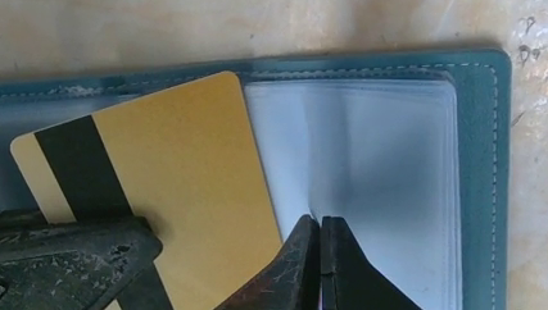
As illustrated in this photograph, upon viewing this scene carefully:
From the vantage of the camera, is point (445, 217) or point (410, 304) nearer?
point (410, 304)

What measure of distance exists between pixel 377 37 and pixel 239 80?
0.04 m

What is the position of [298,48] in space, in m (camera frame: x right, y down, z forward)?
(0.007, -0.028, 0.144)

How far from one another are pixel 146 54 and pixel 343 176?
6.3 centimetres

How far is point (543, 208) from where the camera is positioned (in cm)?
14.6

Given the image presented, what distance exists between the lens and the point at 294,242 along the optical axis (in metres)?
0.12

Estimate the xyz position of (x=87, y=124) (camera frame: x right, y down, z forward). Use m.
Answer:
(-0.043, -0.007, 0.136)

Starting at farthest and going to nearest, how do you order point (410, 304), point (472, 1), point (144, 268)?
point (144, 268), point (472, 1), point (410, 304)

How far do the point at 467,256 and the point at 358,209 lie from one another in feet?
0.11

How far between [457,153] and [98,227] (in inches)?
3.65

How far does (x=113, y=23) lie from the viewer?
154 millimetres

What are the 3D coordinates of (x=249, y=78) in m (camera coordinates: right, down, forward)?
(-0.006, -0.020, 0.150)

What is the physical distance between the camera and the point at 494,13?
0.13 m

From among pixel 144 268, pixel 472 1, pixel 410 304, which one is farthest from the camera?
pixel 144 268

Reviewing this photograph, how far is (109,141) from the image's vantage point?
5.46 inches

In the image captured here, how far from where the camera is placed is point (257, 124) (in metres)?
0.15

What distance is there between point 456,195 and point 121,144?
0.09 meters

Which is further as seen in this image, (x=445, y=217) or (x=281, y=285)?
(x=445, y=217)

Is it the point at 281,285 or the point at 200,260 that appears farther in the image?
the point at 200,260

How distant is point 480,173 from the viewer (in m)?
0.14

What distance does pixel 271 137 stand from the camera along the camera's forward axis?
0.501 ft

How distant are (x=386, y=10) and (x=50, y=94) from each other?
0.326 ft

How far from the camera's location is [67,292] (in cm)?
14.0
